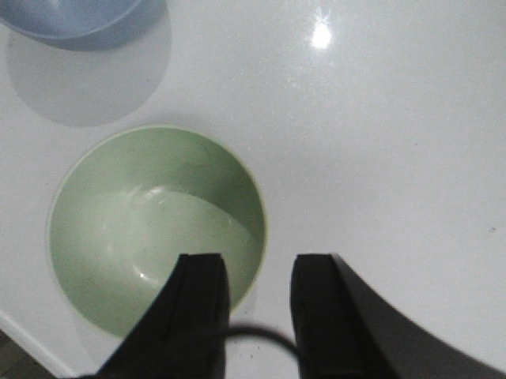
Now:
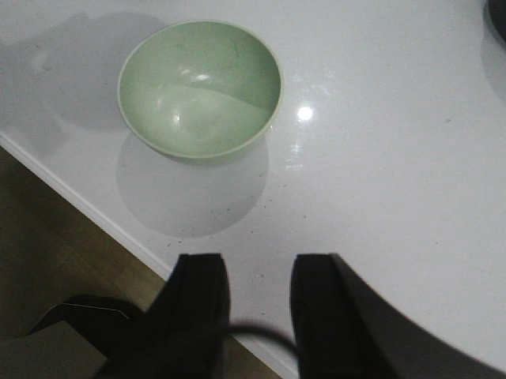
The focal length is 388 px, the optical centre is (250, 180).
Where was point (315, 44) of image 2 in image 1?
[321, 102]
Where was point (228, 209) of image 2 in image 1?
hidden
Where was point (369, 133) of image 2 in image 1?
[390, 240]
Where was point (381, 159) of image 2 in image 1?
[405, 280]
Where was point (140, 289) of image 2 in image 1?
hidden
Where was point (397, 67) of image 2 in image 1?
[433, 136]
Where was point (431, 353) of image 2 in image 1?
on the gripper
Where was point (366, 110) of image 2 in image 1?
[387, 205]
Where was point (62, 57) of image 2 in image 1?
out of view
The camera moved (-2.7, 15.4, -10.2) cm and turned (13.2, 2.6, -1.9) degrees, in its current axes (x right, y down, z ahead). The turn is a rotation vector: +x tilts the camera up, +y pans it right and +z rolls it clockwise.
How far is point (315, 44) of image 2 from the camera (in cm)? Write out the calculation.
In image 1: (321, 102)
Lens distortion: small
With the camera's turn undone = (321, 102) rotated by (-13.2, -2.6, 1.9) degrees = (303, 195)
Disparity in y = 195 - 44 = 151 px
Pixels from centre = 195 - 180 = 15 px
Depth = (focal length · move down - pixels from centre · move ahead) / disparity = (388 · 15.4 - 15 · (-10.2)) / 151 = (5975.2 - (-153)) / 151 = 6128.2 / 151 = 40.6 cm
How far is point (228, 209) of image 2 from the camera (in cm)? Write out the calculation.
In image 1: hidden, so can't triangulate
Estimated depth ≈ 33.7 cm
